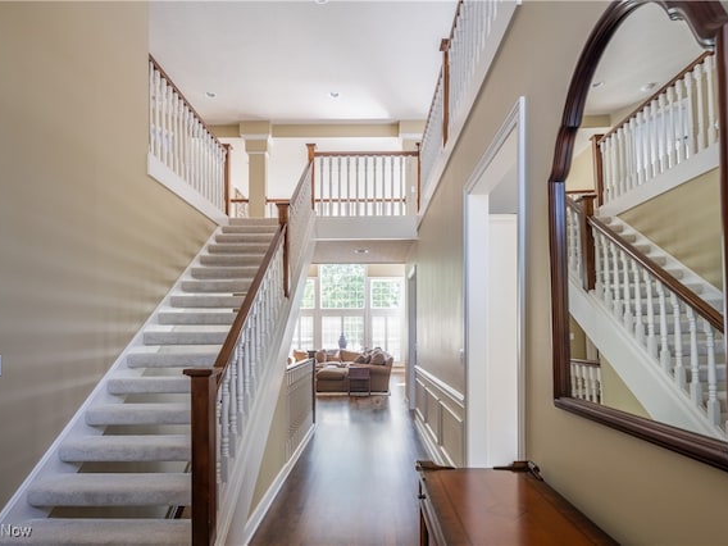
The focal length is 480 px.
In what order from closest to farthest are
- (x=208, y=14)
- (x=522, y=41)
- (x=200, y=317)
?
(x=522, y=41) < (x=200, y=317) < (x=208, y=14)

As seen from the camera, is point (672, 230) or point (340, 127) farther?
point (340, 127)

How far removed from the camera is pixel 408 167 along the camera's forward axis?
22.7 feet

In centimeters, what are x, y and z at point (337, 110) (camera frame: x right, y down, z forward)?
(-43, -269, 795)

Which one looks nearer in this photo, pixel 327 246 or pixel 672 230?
pixel 672 230

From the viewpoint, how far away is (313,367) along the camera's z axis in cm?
632

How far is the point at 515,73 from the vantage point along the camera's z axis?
2.11 meters

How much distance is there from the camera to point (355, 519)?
3.31 meters

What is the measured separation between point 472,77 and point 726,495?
274 cm

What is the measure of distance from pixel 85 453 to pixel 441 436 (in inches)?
110

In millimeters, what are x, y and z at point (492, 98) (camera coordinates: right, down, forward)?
(687, -931, 2536)

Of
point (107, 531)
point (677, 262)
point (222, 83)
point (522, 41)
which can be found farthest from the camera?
point (222, 83)

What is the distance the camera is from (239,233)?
20.4 feet

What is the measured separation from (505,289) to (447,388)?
97 centimetres

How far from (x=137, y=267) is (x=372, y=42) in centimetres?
391

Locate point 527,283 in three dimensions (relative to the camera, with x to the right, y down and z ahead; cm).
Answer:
(67, 4, 194)

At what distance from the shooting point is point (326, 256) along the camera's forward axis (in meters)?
8.11

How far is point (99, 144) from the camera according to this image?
3.61 metres

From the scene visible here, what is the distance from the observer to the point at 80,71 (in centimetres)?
341

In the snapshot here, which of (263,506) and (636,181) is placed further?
(263,506)

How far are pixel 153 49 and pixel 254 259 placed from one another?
307 centimetres

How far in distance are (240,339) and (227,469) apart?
0.74 metres

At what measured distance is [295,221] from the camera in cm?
506
